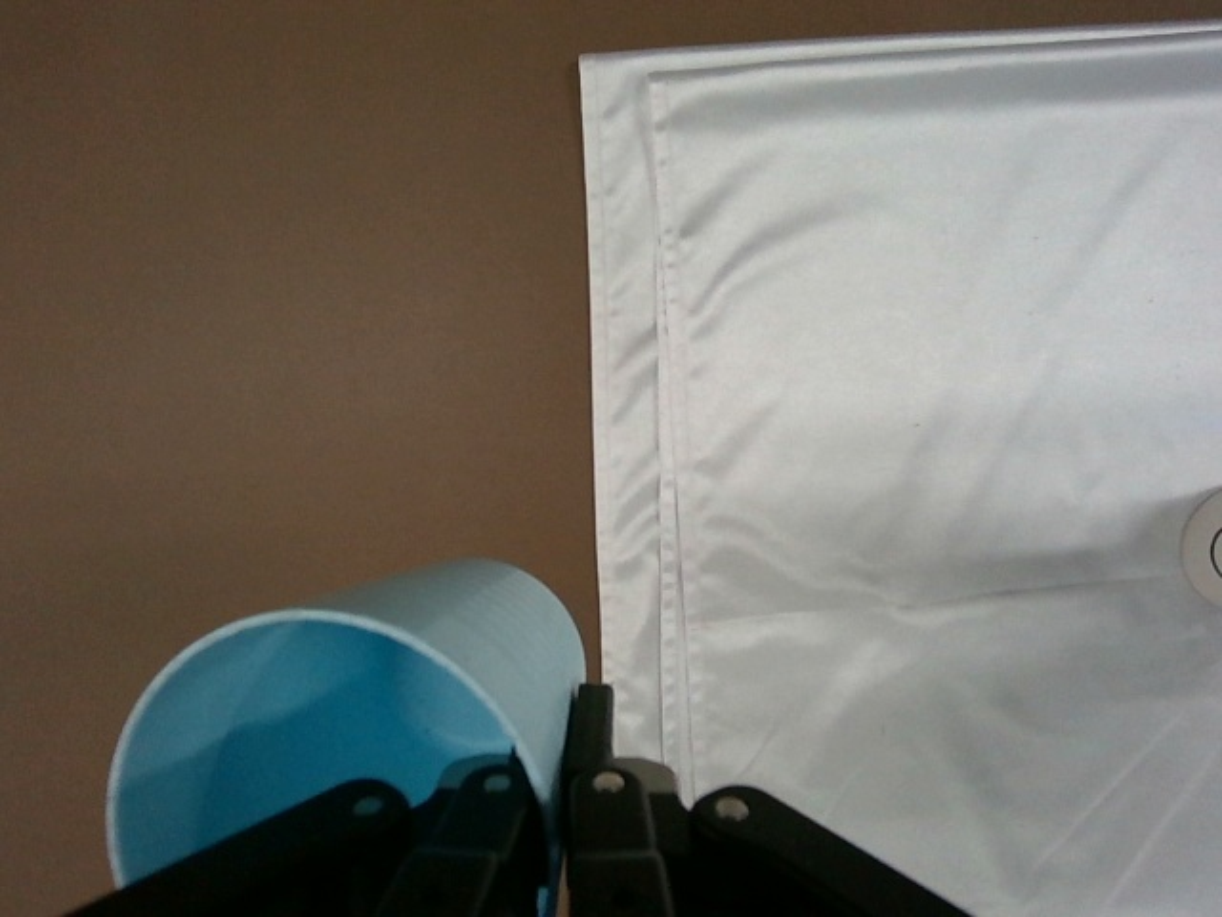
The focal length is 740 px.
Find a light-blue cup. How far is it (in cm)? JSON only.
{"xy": [392, 679], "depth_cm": 20.4}
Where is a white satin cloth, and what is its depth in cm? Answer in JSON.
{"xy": [905, 276], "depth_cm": 48.1}
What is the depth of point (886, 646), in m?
0.51
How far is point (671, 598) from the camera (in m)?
0.51
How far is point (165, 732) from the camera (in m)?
0.13
